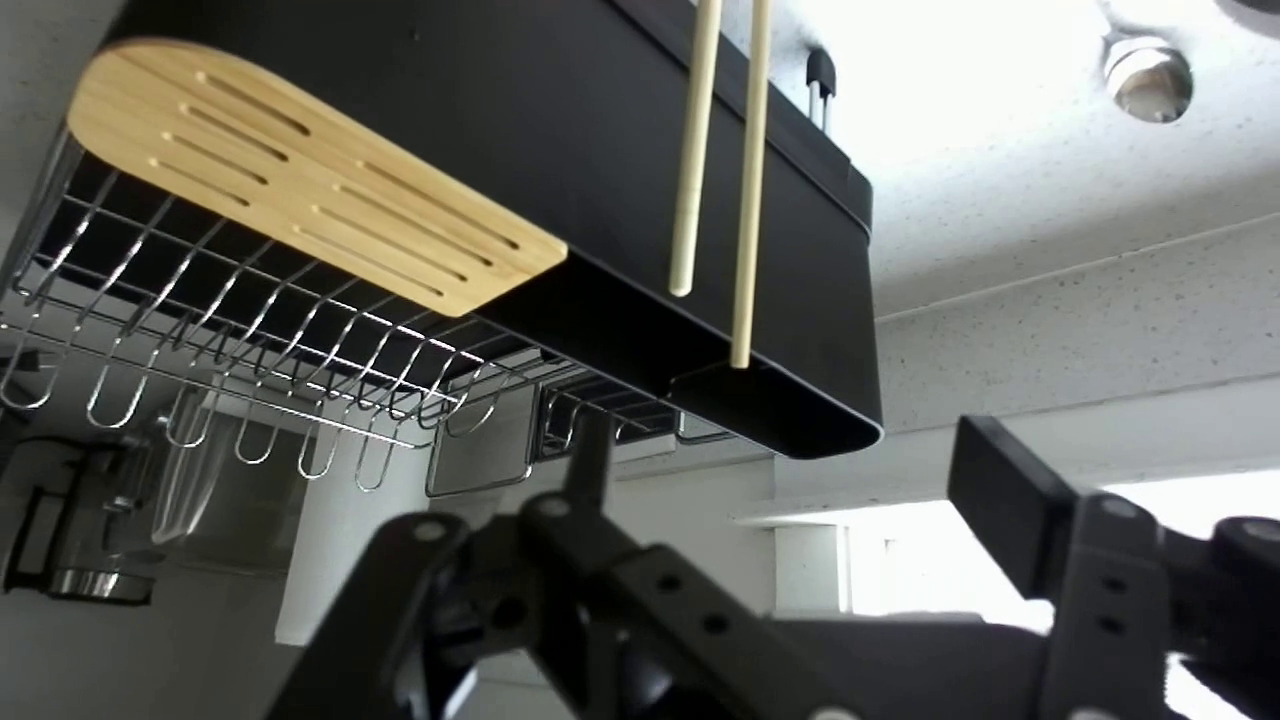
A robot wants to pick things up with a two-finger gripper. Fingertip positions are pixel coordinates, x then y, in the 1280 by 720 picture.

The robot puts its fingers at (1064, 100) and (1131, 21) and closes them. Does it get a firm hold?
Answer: No

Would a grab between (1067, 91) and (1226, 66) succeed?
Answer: Yes

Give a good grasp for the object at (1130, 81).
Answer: [[1111, 107], [1186, 30]]

